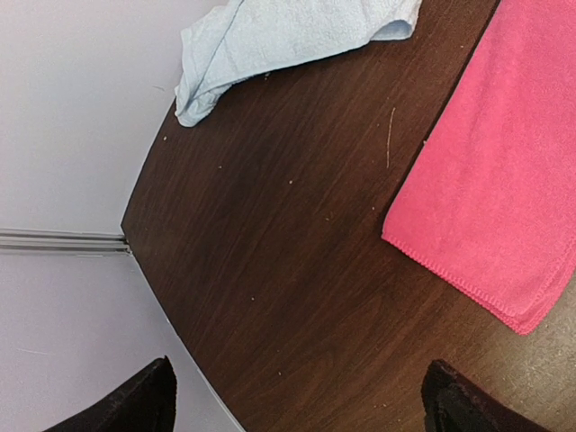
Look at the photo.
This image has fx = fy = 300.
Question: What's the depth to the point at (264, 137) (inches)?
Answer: It's 12.8 in away.

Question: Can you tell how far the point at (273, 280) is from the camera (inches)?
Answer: Estimated at 12.0 in.

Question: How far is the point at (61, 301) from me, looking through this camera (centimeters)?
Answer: Depth: 36.8 cm.

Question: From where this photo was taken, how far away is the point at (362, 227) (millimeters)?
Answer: Roughly 256 mm from the viewpoint.

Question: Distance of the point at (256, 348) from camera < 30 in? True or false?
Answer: true

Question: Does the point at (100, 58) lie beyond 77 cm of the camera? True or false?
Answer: false

